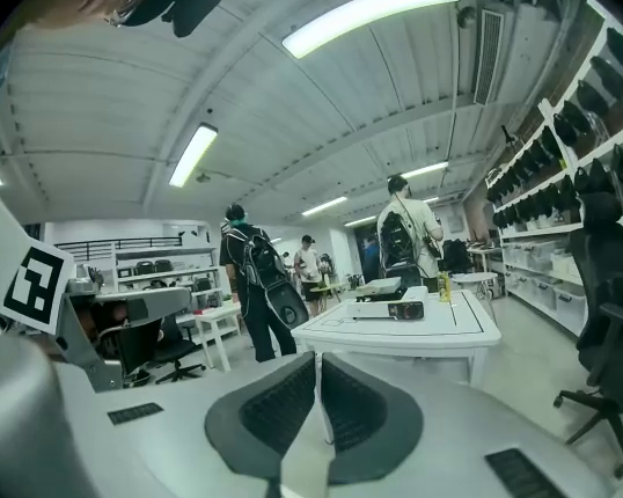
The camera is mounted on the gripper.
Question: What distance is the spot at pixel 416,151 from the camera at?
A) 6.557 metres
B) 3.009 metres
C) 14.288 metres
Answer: B

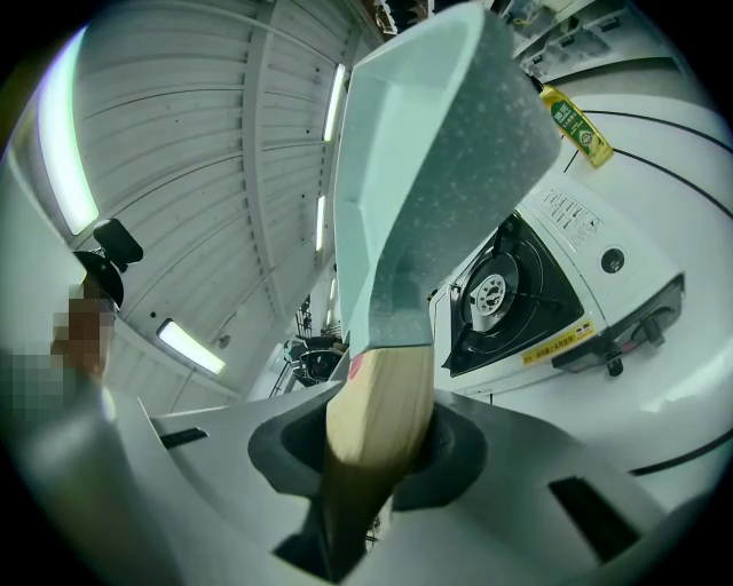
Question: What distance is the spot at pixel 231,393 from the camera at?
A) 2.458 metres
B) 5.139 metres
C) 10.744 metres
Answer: A

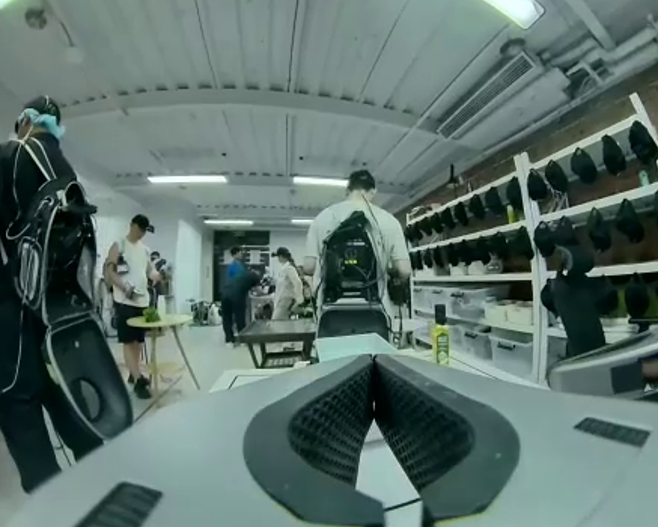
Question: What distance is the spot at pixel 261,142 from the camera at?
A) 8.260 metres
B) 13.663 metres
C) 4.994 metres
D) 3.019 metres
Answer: D

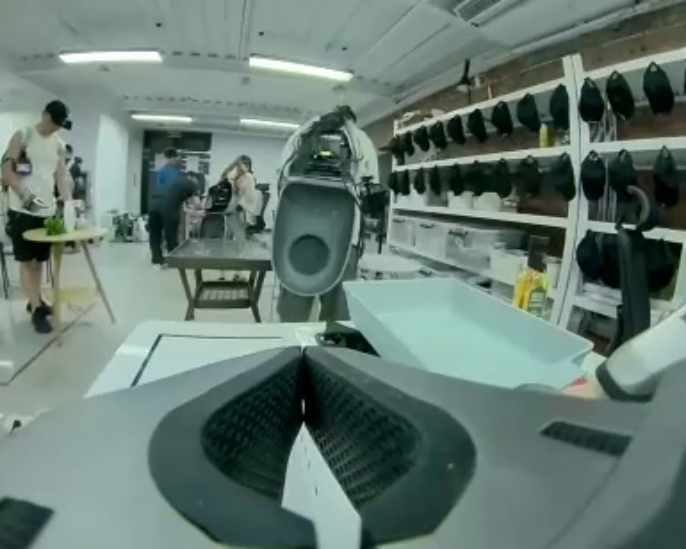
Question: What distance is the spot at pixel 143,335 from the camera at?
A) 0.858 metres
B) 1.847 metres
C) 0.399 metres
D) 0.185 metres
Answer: C

